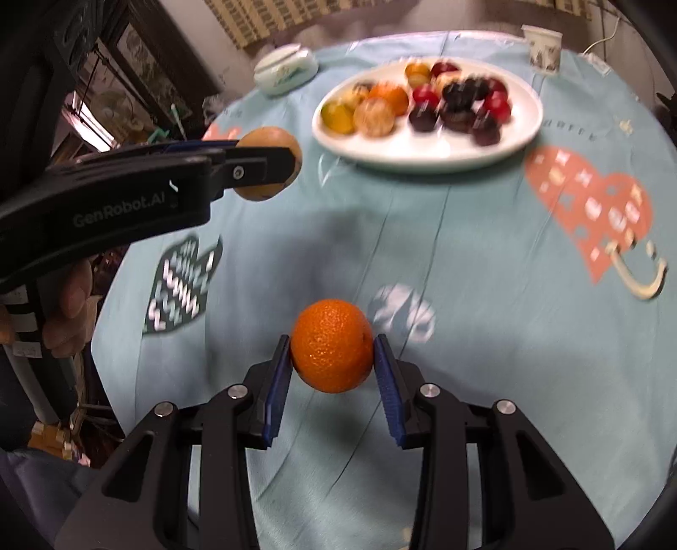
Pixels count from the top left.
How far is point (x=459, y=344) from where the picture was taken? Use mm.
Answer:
141 mm or so.
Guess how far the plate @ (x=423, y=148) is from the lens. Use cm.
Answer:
Looks like 21.1 cm.
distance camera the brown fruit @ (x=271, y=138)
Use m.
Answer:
Around 0.119 m.
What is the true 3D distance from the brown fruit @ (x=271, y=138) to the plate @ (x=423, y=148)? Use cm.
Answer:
My estimate is 15.4 cm.
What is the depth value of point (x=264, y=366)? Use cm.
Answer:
9.6 cm, roughly.
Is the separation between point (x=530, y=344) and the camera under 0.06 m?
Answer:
No
